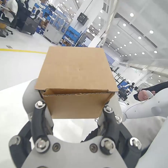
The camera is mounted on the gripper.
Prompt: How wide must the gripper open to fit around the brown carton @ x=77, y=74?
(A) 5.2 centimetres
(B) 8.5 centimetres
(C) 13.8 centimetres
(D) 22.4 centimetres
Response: B

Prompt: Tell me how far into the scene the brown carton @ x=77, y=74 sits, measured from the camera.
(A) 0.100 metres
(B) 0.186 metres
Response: A

